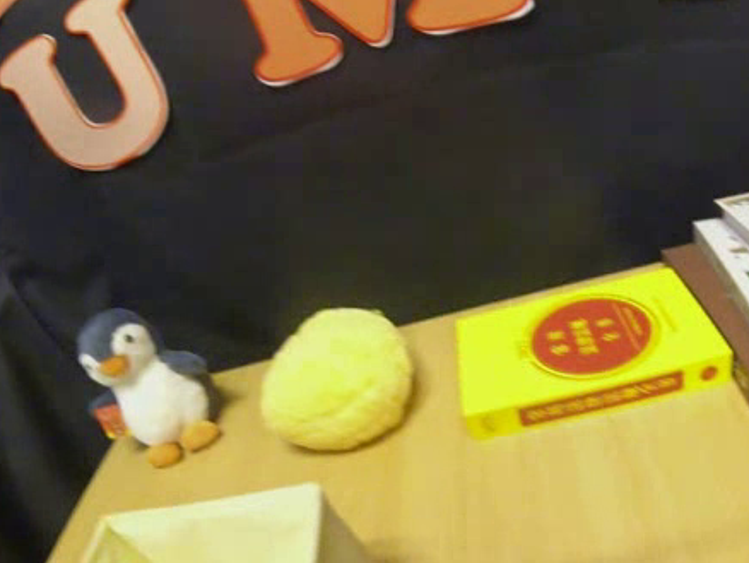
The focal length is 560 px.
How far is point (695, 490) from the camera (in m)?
0.374
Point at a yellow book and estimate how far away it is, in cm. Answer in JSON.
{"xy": [587, 351], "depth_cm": 50.7}
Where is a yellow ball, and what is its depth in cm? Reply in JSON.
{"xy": [337, 380], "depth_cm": 53.2}
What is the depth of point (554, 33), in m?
0.547
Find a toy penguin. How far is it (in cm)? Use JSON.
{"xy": [149, 385], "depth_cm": 64.6}
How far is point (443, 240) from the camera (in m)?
0.761
